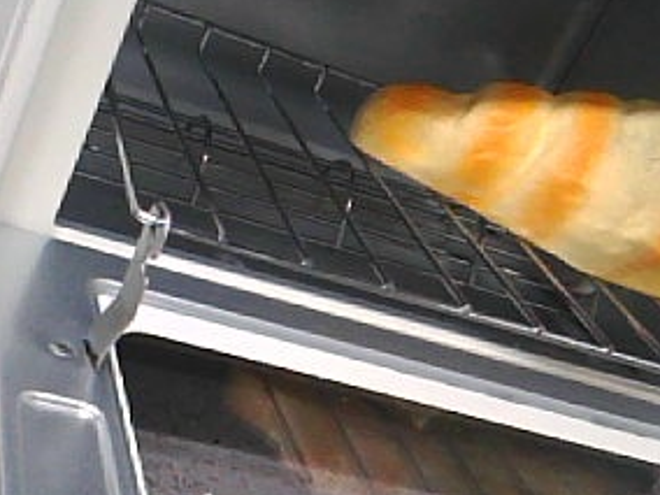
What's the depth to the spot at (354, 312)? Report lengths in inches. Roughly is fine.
The depth is 14 inches.

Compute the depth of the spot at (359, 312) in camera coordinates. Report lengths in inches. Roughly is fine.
14 inches from the camera.

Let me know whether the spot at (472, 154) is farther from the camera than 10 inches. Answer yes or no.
yes

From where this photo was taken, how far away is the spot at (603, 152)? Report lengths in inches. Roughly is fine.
Somewhere near 14 inches.

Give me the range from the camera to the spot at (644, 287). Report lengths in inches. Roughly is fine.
14 inches or so.

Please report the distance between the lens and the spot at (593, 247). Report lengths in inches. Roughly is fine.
Estimated at 14 inches.

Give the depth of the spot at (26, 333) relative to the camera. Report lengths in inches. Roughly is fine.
Somewhere near 10 inches.

